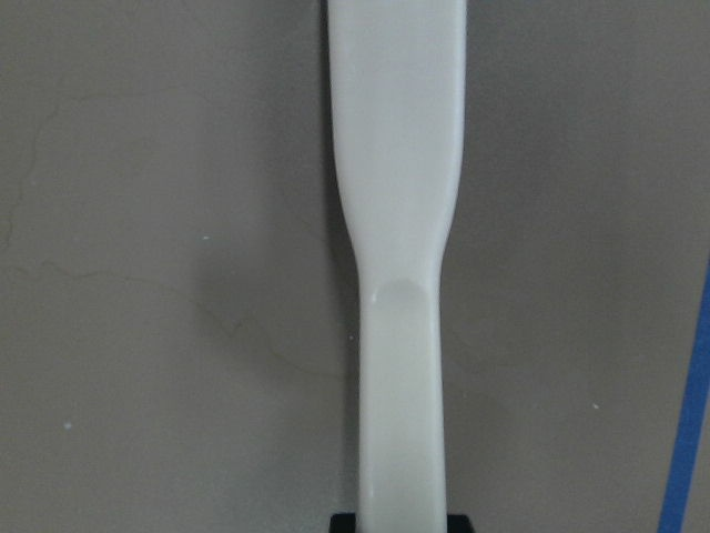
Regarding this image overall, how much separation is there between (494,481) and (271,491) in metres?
0.094

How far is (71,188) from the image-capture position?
0.203 metres

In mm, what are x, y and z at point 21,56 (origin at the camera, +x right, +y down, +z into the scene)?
(-129, -81, 197)

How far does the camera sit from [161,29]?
19.6 cm

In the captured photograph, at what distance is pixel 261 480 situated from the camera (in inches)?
8.53

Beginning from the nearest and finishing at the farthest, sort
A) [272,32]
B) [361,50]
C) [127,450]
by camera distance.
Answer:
[361,50], [272,32], [127,450]

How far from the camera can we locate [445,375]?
0.692ft

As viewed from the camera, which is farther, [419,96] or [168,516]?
[168,516]

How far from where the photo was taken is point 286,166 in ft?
0.661

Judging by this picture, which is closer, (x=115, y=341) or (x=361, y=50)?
(x=361, y=50)

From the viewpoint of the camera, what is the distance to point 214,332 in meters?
0.209

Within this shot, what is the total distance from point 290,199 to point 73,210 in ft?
0.283

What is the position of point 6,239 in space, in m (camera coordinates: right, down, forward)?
(-0.141, -0.010, 0.205)

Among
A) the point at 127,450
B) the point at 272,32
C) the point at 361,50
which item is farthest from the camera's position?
the point at 127,450

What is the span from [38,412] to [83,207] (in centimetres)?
8.9

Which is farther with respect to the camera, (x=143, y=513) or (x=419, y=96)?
(x=143, y=513)

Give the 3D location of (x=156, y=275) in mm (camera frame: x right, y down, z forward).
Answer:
(-80, 4, 207)

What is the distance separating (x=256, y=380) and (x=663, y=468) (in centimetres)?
17.5

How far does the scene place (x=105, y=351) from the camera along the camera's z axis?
0.691ft

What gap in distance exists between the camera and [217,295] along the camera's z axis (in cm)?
20.7

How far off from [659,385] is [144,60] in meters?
0.244

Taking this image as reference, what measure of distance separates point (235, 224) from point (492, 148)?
0.105 meters

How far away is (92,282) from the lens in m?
0.207
